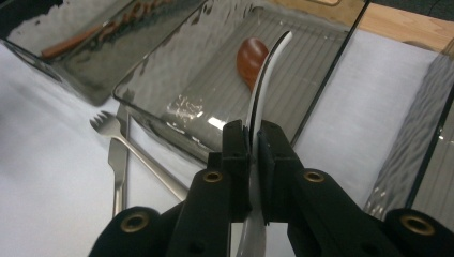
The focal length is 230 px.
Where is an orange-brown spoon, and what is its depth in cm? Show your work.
Pixel: (253, 51)
Opposite edges: (242, 78), (258, 40)
Apparent span = sqrt((258 - 242)**2 + (78 - 40)**2) = 41 px
Real span ~ 5.2 cm
Depth = focal length * real span / apparent span = 230 * 5.2 / 41 = 29.2 cm
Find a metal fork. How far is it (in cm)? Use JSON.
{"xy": [104, 122], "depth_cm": 25.3}
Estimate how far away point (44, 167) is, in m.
0.254
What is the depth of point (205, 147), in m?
0.165
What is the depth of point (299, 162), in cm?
7.6
